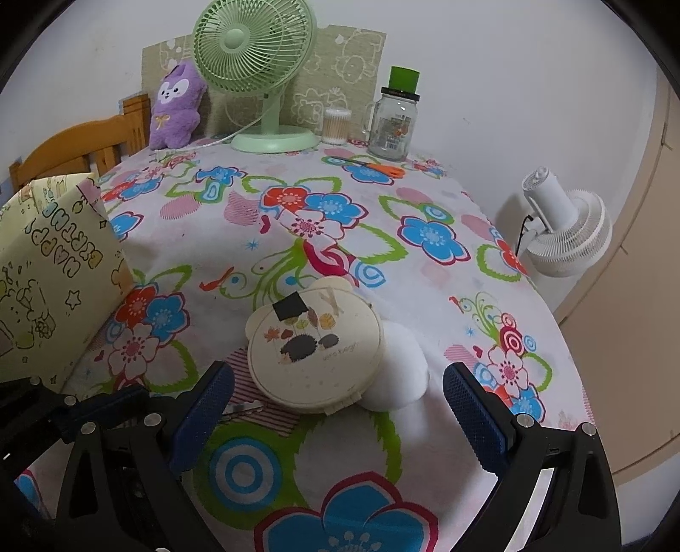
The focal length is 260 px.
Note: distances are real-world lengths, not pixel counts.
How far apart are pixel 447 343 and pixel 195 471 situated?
0.17 meters

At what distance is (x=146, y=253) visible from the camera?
189 mm

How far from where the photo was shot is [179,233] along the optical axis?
0.699ft

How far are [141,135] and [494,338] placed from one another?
79.3 centimetres

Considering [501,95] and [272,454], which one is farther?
[501,95]

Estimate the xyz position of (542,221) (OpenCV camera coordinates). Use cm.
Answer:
(51.6, -17.4, 49.5)

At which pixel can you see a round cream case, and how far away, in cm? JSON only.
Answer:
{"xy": [315, 357], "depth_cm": 12.4}

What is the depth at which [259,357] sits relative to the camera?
131mm

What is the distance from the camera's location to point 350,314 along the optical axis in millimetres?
138

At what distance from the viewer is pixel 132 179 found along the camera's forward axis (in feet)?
1.00

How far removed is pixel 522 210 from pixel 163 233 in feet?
2.88

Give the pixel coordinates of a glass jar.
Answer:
(393,123)

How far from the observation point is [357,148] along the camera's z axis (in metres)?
0.47

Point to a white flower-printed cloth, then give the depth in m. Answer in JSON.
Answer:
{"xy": [298, 204], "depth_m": 0.270}

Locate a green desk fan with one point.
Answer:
[259,64]

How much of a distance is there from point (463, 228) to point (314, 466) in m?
0.29

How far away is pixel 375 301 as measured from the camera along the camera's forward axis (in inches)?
7.18

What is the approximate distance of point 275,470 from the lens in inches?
3.96

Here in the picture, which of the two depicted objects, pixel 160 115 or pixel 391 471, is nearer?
pixel 391 471

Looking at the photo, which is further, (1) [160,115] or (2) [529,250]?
(2) [529,250]

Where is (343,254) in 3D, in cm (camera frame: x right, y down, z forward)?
(0.4, -3.0, 21.5)
